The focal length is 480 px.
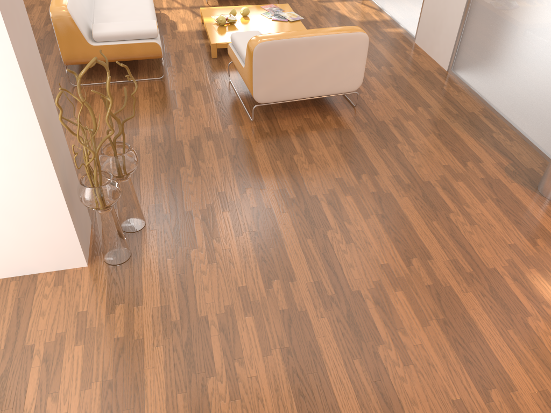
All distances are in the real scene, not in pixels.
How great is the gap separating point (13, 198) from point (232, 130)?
178cm

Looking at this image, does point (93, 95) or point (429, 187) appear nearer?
point (429, 187)

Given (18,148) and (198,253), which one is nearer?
(18,148)

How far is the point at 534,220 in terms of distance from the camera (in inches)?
117

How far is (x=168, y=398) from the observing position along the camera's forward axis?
2032mm

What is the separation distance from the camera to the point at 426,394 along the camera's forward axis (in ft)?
6.82

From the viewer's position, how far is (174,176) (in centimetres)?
320

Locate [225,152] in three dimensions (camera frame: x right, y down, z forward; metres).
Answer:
(-0.36, -0.38, 3.43)

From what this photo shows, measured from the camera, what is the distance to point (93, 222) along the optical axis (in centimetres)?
284

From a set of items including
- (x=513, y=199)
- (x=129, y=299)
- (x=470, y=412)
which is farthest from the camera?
(x=513, y=199)

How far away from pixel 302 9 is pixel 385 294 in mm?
4330

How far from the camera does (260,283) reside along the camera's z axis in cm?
253

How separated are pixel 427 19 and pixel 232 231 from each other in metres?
3.33

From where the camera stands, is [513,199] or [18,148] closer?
[18,148]

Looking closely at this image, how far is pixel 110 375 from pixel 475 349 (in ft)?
5.53

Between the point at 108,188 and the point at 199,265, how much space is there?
65cm

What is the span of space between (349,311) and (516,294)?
2.97ft

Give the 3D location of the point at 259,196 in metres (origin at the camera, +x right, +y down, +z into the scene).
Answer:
(-0.10, -0.07, 3.07)

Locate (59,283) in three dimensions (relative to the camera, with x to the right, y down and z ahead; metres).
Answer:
(-1.13, 0.40, 2.49)

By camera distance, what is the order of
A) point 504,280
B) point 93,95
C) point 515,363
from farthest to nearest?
1. point 93,95
2. point 504,280
3. point 515,363

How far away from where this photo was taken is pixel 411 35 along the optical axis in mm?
5132

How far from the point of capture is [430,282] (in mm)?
2564

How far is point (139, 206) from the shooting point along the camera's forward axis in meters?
2.73
